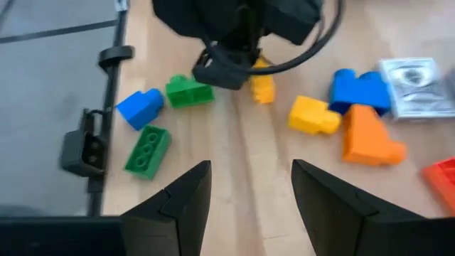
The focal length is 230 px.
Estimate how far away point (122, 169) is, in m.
0.296
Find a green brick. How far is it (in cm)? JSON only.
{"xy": [152, 144], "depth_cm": 28.5}
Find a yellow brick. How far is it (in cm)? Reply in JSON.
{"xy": [313, 119], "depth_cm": 26.7}
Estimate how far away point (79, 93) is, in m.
1.471
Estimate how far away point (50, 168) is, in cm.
124.1
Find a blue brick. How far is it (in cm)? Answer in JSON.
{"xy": [362, 91], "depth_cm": 27.6}
